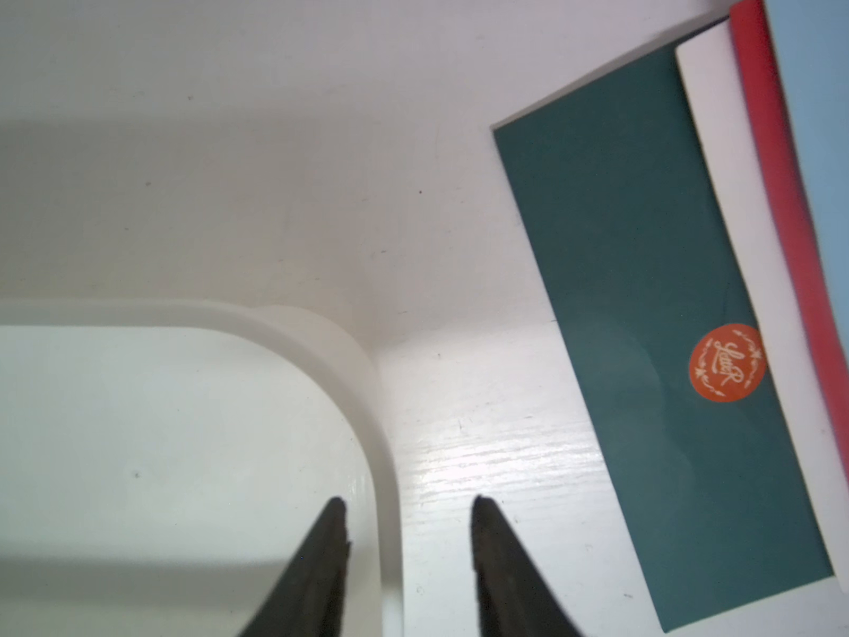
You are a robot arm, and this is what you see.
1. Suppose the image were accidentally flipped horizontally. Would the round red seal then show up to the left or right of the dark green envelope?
left
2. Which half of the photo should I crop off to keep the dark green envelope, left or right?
left
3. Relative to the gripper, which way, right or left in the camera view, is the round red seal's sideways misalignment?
right
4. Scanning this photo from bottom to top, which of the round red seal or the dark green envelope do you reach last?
the dark green envelope
